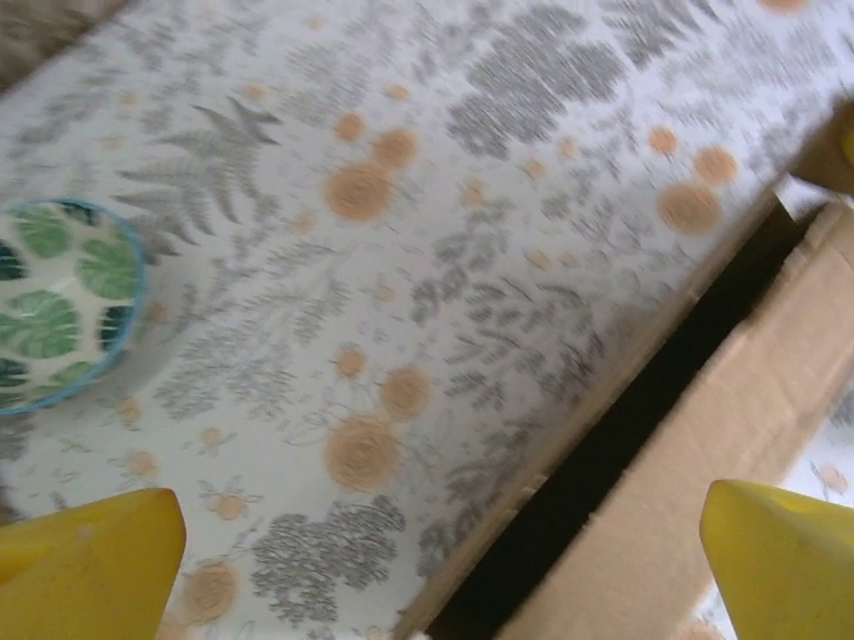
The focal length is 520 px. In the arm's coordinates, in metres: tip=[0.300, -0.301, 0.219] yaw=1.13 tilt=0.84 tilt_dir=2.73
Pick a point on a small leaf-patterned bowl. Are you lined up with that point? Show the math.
Small leaf-patterned bowl: at (60, 314)
Going straight down, the gripper lands at: (452, 525)
Offset right in the picture ≈ -0.239 m
Offset up in the picture ≈ 0.123 m
Picture right, in the arm's axes = (cos(yaw), sin(yaw)) = (cos(1.13), sin(1.13)) = (0.427, 0.904)
Picture up, in the arm's axes = (-sin(yaw), cos(yaw)) = (-0.904, 0.427)
Move = offset right · picture right + offset up · picture up = -0.239 · (0.427, 0.904) + 0.123 · (-0.904, 0.427) = (-0.213, -0.164) m
Goal = tip + move = (0.300, -0.301) + (-0.213, -0.164) = (0.087, -0.465) m
Distance to move = √((-0.213)² + (-0.164)²) = 0.269 m
Lined up (within 0.02 m)? 0.269 ≥ 0.02, so no
